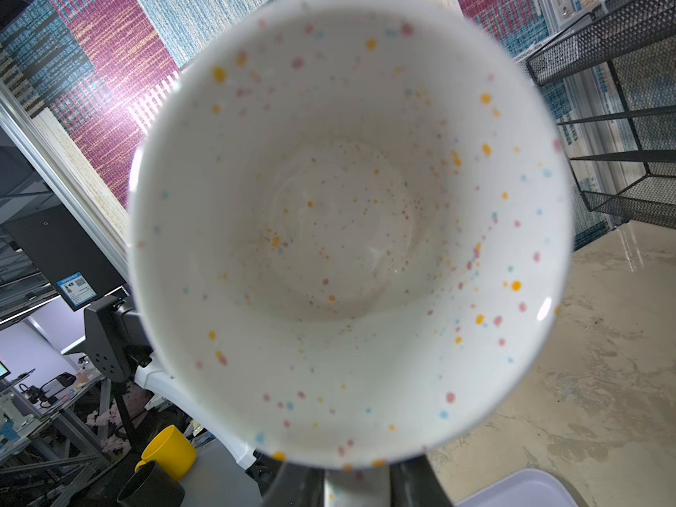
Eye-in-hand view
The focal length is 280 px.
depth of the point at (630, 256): 0.491m
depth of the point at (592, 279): 0.498m
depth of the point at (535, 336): 0.053m
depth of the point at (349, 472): 0.062m
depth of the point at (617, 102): 0.487m
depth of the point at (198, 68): 0.049m
